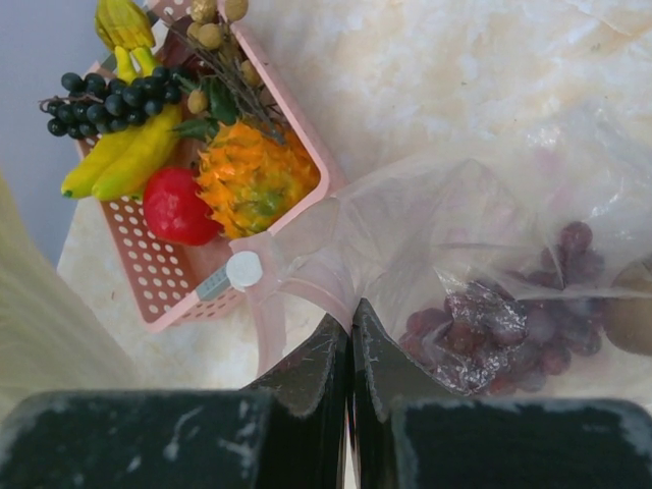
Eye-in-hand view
Comparing how far the spot at pixel (269,49) and the spot at pixel (358,325) are from the camera, the nearer is the spot at pixel (358,325).
Looking through the camera, the spot at pixel (475,239) is about 326 mm away.
The distance separating the spot at pixel (269,49) and the spot at pixel (379,50) is roughly 131 mm.
The spot at pixel (358,325) and the spot at pixel (390,82) are 332 mm apart.
In the real scene, the spot at pixel (475,239) and the spot at pixel (279,42) are separated by 303 mm, point to point.
From the viewpoint of this photo, the spot at pixel (90,21) is 604 mm away.
The spot at pixel (390,82) has a depth from the camera of 399 mm.
The spot at pixel (279,42) has a depth from the camera of 472 mm.
